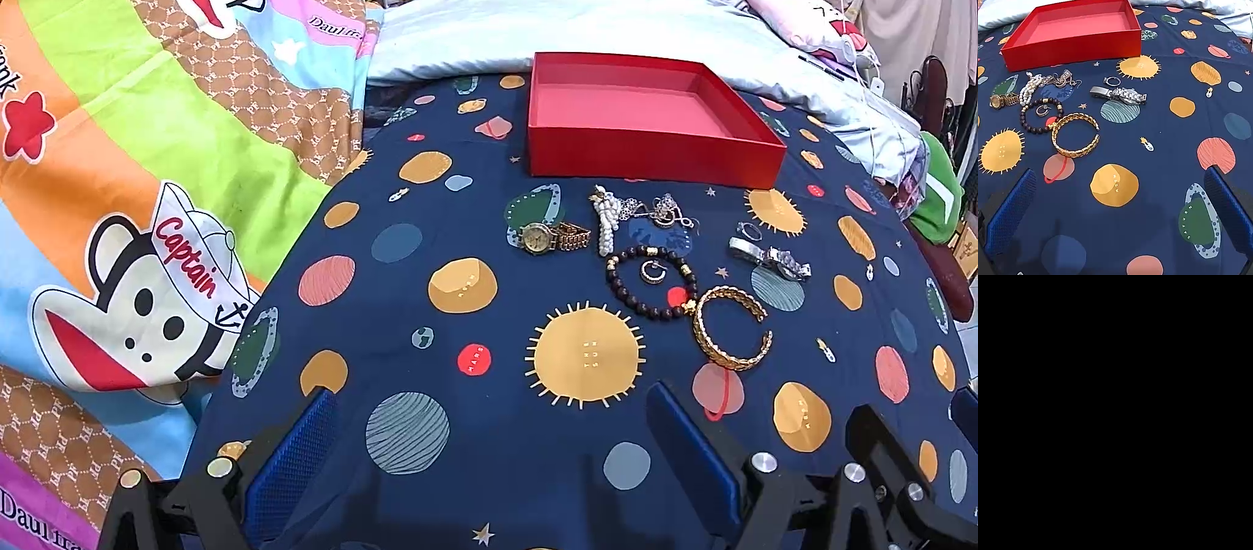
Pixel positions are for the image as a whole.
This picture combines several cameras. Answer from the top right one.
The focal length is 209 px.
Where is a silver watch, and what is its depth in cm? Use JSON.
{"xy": [1119, 94], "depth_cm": 26.9}
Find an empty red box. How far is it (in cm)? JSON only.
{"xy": [1076, 30], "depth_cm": 43.8}
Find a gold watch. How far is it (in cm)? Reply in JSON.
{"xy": [1004, 100], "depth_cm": 27.8}
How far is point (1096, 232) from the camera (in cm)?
16.3
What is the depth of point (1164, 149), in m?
0.222
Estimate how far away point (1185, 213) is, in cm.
17.0
